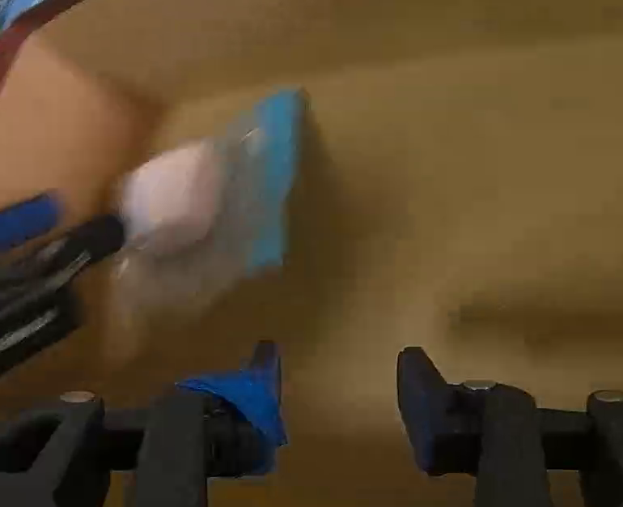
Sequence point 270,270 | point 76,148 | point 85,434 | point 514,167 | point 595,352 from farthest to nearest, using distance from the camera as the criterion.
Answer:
point 76,148 → point 270,270 → point 514,167 → point 595,352 → point 85,434

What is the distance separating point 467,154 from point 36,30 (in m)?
0.231

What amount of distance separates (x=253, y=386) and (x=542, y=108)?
0.181 metres

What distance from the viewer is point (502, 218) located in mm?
225

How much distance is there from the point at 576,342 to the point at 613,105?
9.5 centimetres

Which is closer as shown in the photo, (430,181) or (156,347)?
(430,181)

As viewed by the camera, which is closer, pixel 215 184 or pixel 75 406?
pixel 75 406

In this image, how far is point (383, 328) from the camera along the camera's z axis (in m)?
0.236

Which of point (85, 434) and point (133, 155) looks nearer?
point (85, 434)

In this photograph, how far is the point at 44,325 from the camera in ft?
0.556

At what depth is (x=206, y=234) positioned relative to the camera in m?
0.290

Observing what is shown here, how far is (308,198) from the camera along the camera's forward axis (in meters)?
0.275

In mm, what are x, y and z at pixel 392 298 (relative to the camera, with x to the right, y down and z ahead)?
(32, 18, 238)

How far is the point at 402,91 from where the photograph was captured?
10.49 inches

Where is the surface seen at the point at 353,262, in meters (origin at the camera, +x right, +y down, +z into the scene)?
(0.017, 0.004, 0.253)

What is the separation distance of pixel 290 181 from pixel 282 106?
4.4cm

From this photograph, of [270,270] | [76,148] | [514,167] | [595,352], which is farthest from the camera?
[76,148]

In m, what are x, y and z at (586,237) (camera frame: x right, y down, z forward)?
(0.100, -0.005, 0.205)

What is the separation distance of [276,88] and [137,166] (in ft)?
0.336

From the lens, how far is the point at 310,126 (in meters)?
0.289

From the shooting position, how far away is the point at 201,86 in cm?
31.7

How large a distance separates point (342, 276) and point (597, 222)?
106 millimetres

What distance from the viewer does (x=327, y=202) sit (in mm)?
270
